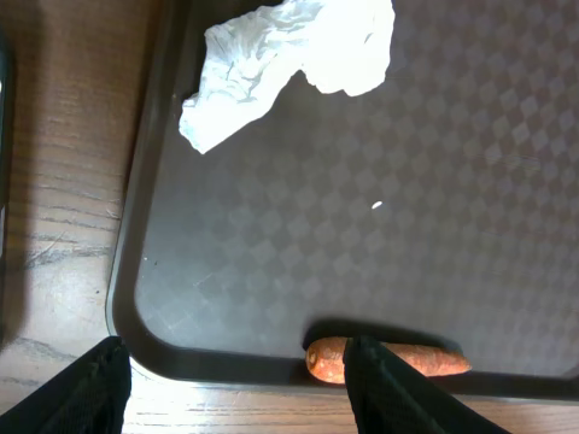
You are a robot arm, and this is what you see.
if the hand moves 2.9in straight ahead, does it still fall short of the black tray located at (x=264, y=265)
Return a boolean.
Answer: True
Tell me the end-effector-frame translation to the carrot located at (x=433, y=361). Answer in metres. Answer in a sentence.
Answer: The TCP reaches the carrot located at (x=433, y=361) after a tool-frame translation of 0.131m right, 0.124m down and 0.117m forward.
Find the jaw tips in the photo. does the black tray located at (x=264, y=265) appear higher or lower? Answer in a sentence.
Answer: The black tray located at (x=264, y=265) is higher in the photo.
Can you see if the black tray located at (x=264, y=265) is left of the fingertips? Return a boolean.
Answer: False
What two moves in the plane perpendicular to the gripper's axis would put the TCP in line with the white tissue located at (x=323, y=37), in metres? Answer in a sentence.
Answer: To center the white tissue located at (x=323, y=37) on the tool axis, the gripper moves 0.041m right and 0.068m up.
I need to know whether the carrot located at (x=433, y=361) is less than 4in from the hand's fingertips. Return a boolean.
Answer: False
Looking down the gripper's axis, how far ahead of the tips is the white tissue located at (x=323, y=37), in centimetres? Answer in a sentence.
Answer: The remaining forward travel before the fingers are even with the white tissue located at (x=323, y=37) is 12.3cm.
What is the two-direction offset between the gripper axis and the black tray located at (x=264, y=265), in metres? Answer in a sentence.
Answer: To line the gripper up with the black tray located at (x=264, y=265) in its own frame, it should move 0.018m right and 0.054m down.
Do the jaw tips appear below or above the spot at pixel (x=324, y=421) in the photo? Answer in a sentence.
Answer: The jaw tips appear above the spot at pixel (x=324, y=421) in the photo.
